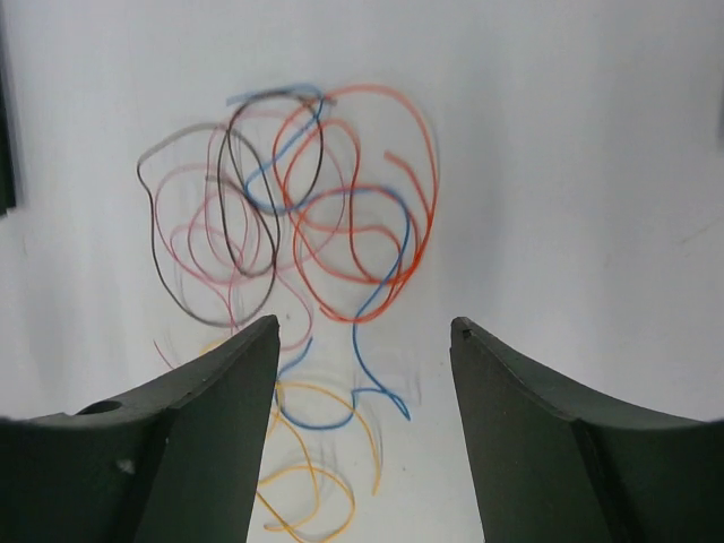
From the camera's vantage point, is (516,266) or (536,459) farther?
(516,266)

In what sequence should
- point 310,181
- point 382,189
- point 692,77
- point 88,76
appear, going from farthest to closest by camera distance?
point 88,76 > point 310,181 > point 382,189 > point 692,77

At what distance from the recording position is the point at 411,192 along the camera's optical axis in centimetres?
30.2

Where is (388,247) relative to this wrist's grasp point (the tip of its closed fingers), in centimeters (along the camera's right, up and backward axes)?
(1.6, 3.6, -16.3)

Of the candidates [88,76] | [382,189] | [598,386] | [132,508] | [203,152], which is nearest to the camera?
[132,508]

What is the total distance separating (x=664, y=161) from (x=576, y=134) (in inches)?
1.94

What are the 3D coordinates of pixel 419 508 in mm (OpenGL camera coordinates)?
(38, -173, -326)

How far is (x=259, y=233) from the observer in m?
0.354

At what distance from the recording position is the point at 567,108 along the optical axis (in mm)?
260

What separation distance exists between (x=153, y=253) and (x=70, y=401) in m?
0.210

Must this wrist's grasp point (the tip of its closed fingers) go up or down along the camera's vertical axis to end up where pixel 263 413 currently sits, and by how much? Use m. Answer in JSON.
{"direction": "down", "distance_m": 0.023}

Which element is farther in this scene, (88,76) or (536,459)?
(88,76)

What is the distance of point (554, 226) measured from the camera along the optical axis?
27.0 cm

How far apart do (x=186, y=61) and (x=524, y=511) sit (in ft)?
1.318

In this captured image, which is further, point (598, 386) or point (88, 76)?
point (88, 76)

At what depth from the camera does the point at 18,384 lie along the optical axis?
50.5 cm

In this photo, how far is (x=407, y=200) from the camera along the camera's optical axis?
0.304 meters

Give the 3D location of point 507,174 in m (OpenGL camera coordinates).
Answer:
(0.088, 0.063, -0.277)

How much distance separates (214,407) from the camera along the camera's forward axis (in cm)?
8.7

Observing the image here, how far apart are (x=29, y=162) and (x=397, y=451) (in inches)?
18.39

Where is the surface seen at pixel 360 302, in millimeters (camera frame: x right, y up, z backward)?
(-5, -21, -326)

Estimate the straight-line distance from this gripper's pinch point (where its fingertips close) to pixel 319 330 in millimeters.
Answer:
197

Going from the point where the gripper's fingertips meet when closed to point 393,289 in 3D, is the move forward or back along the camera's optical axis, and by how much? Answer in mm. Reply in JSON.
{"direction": "forward", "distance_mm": 165}

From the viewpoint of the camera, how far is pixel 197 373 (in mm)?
94

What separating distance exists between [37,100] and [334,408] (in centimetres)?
42.6

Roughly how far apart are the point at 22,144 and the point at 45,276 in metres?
0.140

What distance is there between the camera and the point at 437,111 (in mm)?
290
